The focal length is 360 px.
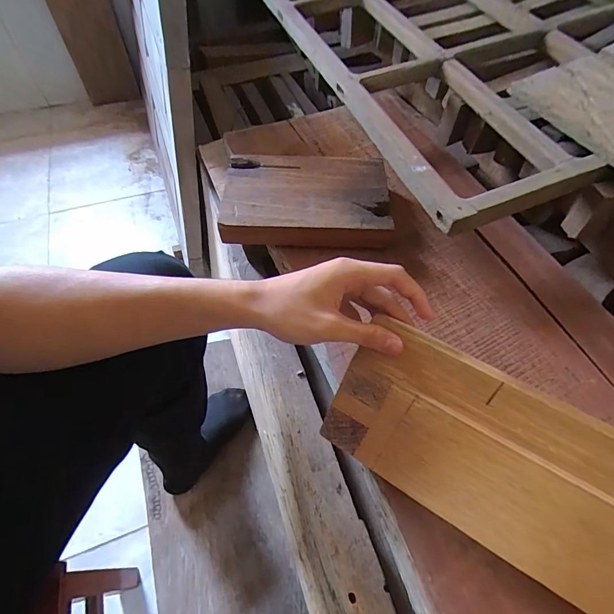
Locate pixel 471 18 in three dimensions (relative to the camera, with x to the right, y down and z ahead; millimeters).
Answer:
(280, -492, 614)

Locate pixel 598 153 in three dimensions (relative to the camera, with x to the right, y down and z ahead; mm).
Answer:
(337, -177, 415)

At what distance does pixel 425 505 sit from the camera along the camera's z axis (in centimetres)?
29.3

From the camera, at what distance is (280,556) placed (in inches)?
25.64

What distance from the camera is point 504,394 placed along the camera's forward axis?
0.873ft

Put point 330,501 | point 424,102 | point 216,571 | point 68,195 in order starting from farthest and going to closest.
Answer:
1. point 68,195
2. point 424,102
3. point 216,571
4. point 330,501

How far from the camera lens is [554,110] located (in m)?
0.45

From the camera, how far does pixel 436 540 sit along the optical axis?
0.30 meters

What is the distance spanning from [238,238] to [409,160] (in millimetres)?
236

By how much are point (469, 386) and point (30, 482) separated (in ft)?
1.67

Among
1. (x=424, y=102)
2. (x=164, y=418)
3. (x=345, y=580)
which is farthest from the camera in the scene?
(x=424, y=102)

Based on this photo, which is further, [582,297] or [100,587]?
[100,587]

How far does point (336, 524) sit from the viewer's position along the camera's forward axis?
366mm

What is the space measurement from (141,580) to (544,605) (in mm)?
651

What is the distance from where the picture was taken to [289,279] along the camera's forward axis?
0.30m

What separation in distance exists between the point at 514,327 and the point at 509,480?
0.20 meters

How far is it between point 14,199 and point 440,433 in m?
1.45

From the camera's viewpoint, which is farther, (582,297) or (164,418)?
(164,418)

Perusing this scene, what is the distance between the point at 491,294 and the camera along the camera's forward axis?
437 mm

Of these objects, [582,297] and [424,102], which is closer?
[582,297]

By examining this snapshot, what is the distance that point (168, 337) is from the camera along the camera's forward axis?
1.036ft

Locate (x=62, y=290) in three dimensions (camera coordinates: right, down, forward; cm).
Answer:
(-19.4, -1.3, 28.6)

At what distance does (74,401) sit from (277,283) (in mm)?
323
